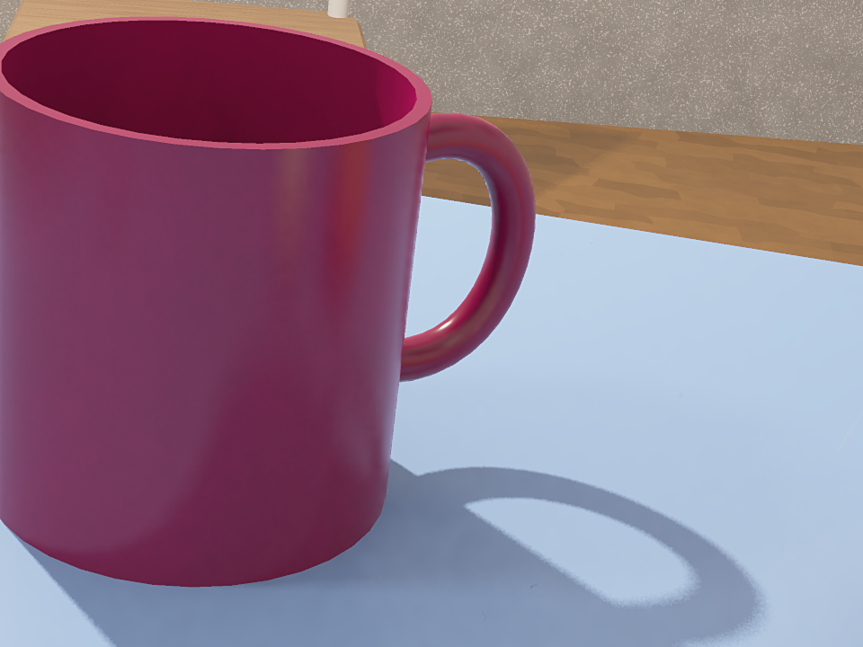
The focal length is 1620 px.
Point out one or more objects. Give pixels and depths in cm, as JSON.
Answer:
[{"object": "mug", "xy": [219, 289], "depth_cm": 28.8}]

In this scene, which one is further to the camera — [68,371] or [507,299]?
[507,299]

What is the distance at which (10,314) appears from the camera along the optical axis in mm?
305

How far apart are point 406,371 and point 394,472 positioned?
0.074ft

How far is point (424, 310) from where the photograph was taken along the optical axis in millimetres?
445

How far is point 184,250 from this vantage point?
28.4 centimetres

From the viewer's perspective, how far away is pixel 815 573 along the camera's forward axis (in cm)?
34.4

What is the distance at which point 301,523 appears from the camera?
1.040 feet

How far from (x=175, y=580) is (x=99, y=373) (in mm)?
45

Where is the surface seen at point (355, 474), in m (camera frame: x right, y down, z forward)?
(-0.015, 0.030, 0.324)

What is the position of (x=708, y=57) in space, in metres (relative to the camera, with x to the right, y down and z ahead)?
(0.583, -0.558, 3.409)

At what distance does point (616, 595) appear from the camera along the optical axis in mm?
327

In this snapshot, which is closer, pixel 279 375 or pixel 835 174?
pixel 279 375

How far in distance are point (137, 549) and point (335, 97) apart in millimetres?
106

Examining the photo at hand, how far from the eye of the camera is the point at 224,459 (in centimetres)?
30.3

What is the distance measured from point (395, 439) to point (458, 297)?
8.8 centimetres

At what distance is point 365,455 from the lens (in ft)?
1.067

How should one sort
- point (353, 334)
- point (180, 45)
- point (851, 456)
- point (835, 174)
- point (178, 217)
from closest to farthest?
point (178, 217) → point (353, 334) → point (180, 45) → point (851, 456) → point (835, 174)
